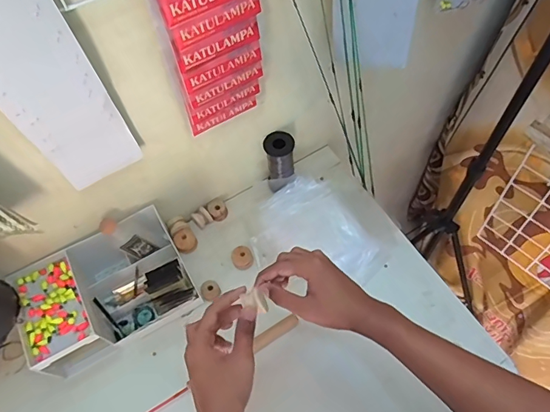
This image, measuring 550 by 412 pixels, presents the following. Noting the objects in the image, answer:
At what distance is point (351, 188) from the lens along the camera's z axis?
2.480 ft

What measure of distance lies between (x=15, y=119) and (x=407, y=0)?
44.2 centimetres

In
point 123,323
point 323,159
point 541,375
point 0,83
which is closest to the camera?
point 0,83

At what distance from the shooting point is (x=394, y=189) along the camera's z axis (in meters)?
1.263

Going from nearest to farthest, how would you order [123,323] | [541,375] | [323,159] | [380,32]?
[380,32]
[123,323]
[323,159]
[541,375]

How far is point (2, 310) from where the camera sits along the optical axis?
57.5 centimetres

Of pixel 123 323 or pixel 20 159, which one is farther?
pixel 123 323

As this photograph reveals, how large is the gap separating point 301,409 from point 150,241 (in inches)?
12.84

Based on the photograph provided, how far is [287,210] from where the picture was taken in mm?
741

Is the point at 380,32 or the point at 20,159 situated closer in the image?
the point at 20,159

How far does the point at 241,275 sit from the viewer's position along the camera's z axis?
718 millimetres

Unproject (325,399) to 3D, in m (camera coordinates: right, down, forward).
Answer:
(0.064, 0.246, 0.565)

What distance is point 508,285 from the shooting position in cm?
110.2

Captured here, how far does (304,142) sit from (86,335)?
0.447m

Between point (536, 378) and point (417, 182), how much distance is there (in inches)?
22.44

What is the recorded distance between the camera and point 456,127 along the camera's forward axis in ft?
3.154

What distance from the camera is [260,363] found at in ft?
1.854

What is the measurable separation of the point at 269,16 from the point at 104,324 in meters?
0.482

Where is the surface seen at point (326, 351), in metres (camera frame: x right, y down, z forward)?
(0.069, 0.195, 0.596)

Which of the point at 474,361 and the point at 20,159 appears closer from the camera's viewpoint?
the point at 474,361

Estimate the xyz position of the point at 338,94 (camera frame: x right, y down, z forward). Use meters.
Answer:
(0.091, -0.160, 0.638)

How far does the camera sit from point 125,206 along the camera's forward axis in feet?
2.156

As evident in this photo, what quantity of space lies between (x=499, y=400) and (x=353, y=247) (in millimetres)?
339
